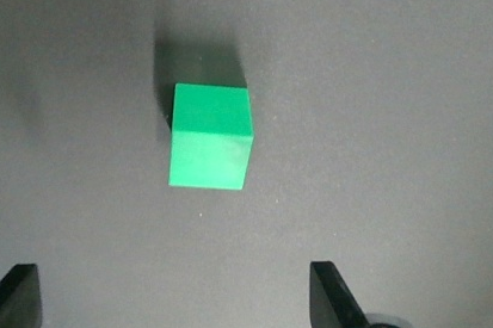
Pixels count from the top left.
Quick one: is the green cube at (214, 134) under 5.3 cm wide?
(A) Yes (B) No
(A) Yes
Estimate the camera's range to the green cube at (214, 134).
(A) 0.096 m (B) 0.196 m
(B) 0.196 m
